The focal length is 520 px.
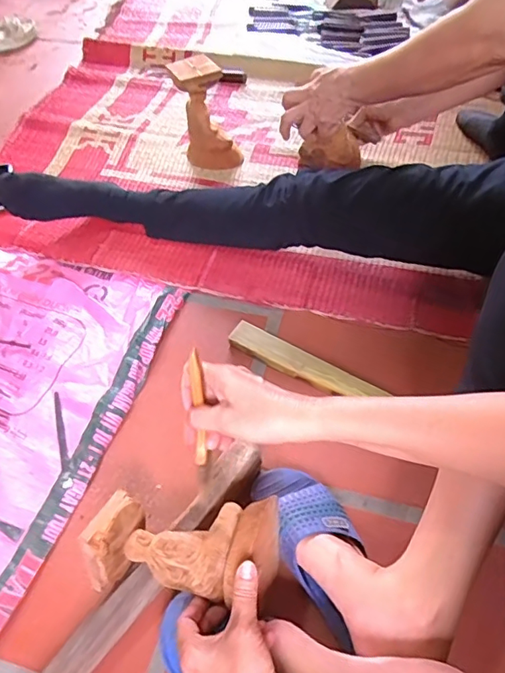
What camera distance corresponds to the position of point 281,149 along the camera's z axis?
1.030 meters

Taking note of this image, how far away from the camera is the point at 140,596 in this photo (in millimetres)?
525

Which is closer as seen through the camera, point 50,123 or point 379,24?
point 50,123

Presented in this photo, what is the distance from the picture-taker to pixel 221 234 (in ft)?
2.697

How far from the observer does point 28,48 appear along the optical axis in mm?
1379

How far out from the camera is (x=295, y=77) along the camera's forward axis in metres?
1.215

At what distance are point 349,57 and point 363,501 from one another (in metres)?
1.018

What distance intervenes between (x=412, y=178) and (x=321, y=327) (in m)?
0.236

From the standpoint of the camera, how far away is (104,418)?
665mm

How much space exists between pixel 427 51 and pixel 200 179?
48.1 cm

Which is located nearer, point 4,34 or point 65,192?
point 65,192

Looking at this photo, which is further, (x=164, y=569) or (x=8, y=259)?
(x=8, y=259)

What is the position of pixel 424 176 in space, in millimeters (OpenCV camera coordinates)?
(227, -211, 681)

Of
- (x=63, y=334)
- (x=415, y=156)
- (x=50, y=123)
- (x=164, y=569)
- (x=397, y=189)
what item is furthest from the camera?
(x=50, y=123)

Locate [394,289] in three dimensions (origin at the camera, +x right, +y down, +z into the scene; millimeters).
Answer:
(216, -71, 782)

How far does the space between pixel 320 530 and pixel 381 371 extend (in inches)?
10.34

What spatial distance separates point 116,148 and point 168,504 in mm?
765

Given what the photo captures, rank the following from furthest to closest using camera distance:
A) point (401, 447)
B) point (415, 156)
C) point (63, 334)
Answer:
point (415, 156)
point (63, 334)
point (401, 447)

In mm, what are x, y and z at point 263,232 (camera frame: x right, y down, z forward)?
(17, -159, 789)

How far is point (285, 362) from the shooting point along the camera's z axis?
2.292 feet

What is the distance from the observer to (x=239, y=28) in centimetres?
133.9

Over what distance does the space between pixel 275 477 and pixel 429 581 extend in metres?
0.210

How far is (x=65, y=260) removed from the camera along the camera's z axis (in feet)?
2.809
